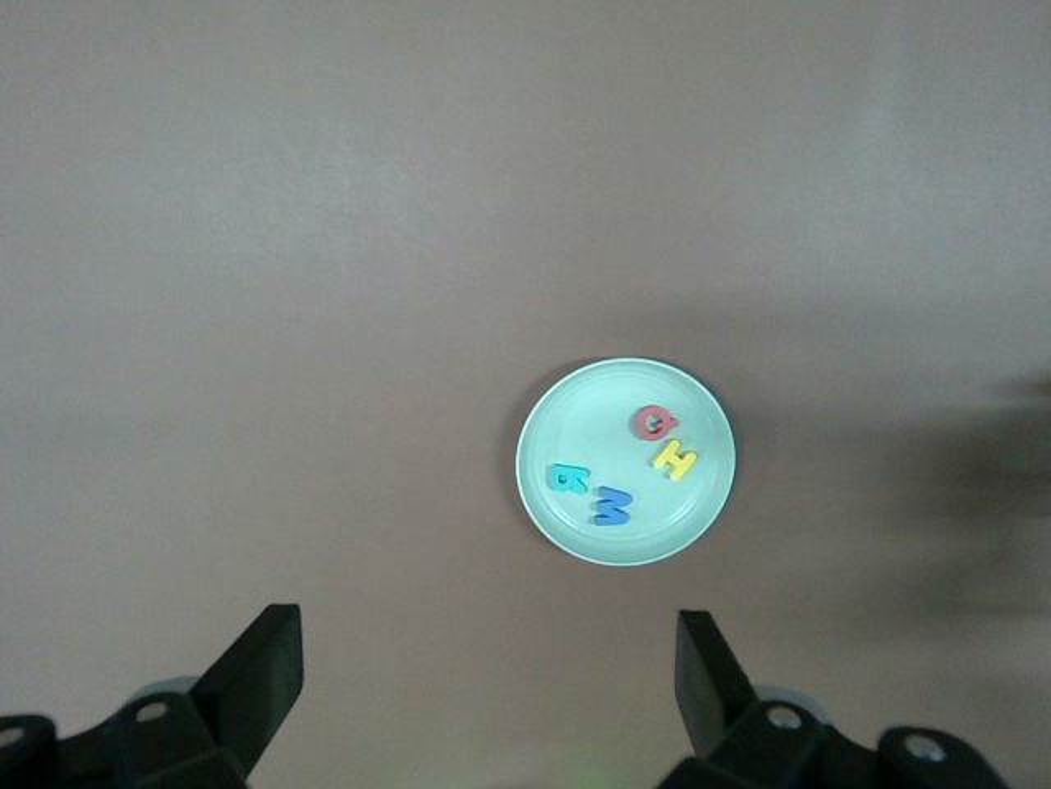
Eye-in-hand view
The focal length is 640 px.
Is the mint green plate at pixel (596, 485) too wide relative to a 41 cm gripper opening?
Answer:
no
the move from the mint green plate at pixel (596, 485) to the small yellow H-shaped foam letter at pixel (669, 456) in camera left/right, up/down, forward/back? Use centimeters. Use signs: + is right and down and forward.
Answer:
(6.6, -2.9, -1.4)
